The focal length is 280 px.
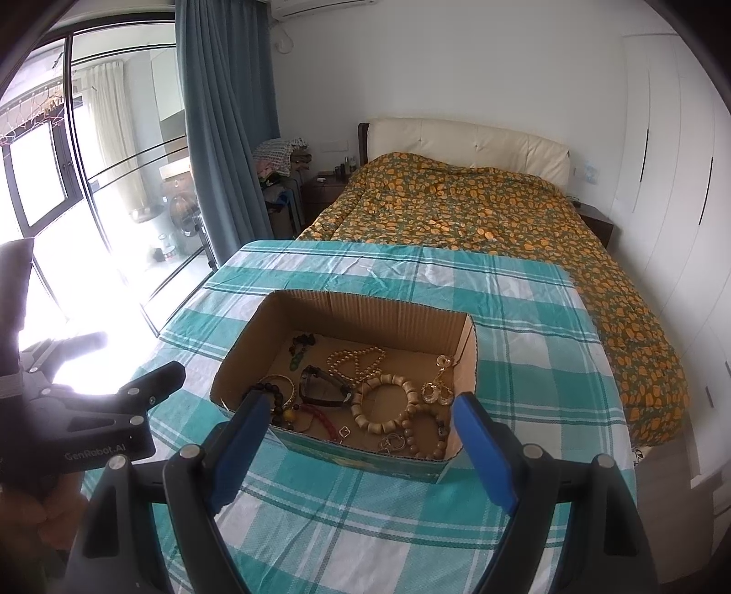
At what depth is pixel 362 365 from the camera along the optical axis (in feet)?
1.346

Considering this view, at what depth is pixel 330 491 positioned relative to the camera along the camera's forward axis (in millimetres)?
279

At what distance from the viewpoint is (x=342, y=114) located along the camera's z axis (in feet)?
6.407

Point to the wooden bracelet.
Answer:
(386,405)

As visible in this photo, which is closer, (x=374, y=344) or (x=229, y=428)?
(x=229, y=428)

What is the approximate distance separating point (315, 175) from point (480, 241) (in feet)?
5.641

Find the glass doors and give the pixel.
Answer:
(92,215)

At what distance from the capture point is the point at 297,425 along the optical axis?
34.2cm

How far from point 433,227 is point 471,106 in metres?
1.318

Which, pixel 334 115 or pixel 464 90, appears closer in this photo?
pixel 464 90

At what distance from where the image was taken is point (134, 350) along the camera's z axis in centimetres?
142.8

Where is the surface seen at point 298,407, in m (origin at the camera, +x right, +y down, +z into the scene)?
(-0.082, 0.121, 0.353)

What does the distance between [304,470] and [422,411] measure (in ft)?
0.540

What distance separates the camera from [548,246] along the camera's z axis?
120.4 centimetres

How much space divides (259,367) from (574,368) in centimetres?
50.5

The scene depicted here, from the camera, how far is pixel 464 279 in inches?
21.99

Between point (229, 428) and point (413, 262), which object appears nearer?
point (229, 428)

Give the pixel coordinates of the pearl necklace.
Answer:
(359, 361)

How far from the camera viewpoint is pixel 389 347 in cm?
43.0

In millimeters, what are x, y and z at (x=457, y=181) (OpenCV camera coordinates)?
(678, -940, 1724)
